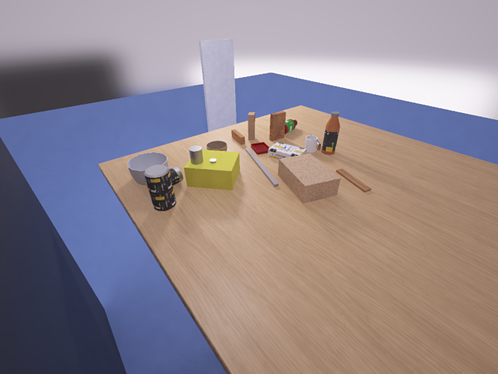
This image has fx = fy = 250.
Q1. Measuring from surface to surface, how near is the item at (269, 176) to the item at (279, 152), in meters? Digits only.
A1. 0.052

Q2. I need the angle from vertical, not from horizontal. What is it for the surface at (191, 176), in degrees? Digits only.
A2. 0

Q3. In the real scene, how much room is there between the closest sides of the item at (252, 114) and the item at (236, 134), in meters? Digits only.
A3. 0.031

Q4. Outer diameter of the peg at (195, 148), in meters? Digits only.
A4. 0.041

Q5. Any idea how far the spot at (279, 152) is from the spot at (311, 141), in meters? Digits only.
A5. 0.144

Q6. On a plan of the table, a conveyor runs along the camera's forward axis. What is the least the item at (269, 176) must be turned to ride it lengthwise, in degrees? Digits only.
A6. 20

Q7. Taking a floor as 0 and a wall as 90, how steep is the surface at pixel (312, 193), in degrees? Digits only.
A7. 90

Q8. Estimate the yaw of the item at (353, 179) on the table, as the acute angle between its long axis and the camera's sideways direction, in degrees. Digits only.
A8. 67

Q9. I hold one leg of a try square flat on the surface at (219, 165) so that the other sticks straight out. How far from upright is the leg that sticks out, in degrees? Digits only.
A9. 1

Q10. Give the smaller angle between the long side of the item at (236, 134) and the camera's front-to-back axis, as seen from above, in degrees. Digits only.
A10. 27

